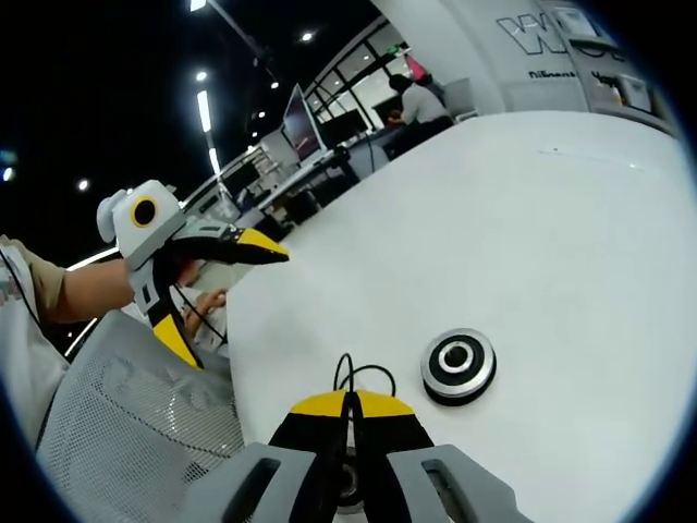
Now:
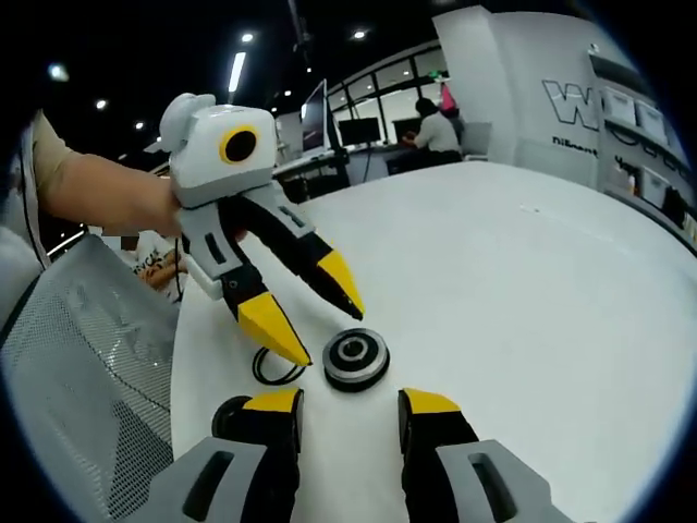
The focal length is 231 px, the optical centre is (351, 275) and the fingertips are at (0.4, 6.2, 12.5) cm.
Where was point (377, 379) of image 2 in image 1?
[486, 386]
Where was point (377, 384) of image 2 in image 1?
[486, 392]
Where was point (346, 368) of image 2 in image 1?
[452, 381]
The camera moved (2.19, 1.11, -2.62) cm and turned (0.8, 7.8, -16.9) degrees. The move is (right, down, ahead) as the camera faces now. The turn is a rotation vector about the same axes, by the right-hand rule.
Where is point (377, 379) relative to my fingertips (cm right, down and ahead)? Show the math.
Same point in image 1: (486, 386)
Lens distortion: too large to triangulate
Depth by eye ≈ 13.1 cm
Right of the camera ≈ 1.6 cm
Down from the camera ≈ 6.3 cm
Offset = (right, down, depth) − fingertips = (1.6, 6.3, 13.1) − (0.4, 6.2, 12.5) = (1.2, 0.1, 0.6) cm
Between the fingers? maybe
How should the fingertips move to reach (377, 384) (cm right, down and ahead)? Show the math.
Same point in image 1: (486, 392)
Lens distortion: too large to triangulate
Depth by eye ≈ 14.0 cm
Right of the camera ≈ 1.7 cm
Down from the camera ≈ 7.1 cm
Offset = (right, down, depth) − fingertips = (1.7, 7.1, 14.0) − (0.4, 6.2, 12.5) = (1.3, 0.9, 1.5) cm
Between the fingers? maybe
